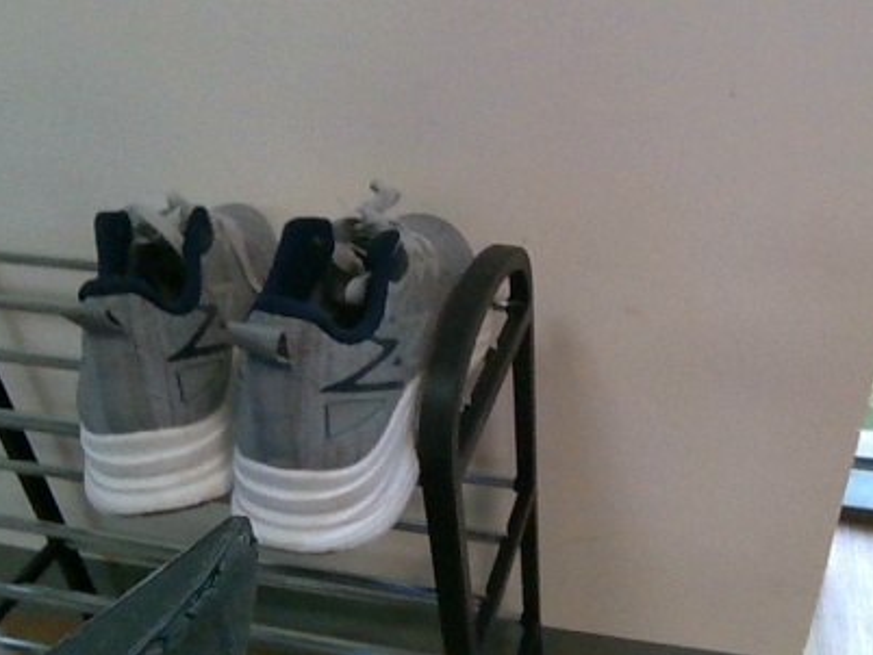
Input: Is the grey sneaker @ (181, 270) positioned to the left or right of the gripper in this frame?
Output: For the grey sneaker @ (181, 270), it's left.
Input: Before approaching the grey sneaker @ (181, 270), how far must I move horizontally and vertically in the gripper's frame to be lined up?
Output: Shift 202 mm to the left and 120 mm down.
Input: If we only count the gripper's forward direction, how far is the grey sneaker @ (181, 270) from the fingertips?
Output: Still 342 mm.
